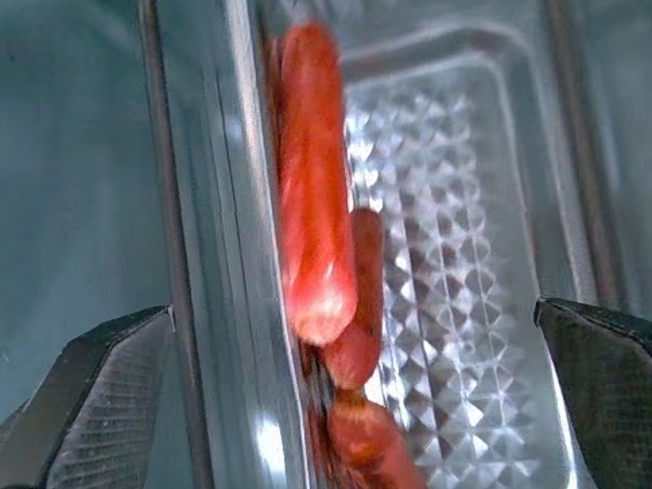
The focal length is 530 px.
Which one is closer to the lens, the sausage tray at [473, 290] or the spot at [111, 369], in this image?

The spot at [111, 369], I think.

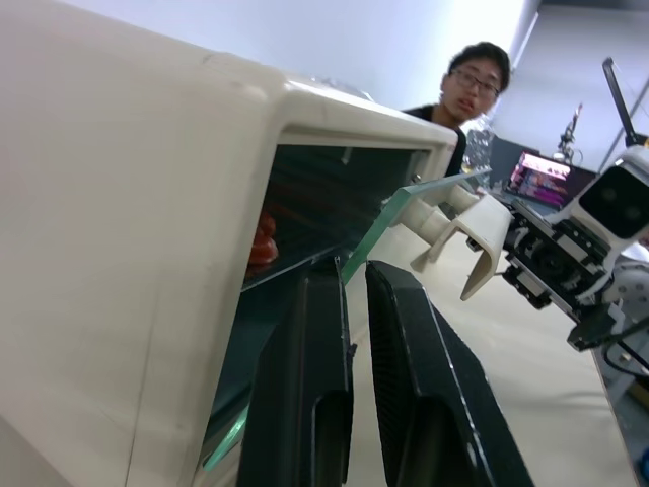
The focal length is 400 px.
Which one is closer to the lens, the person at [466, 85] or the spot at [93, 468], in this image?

The spot at [93, 468], I think.

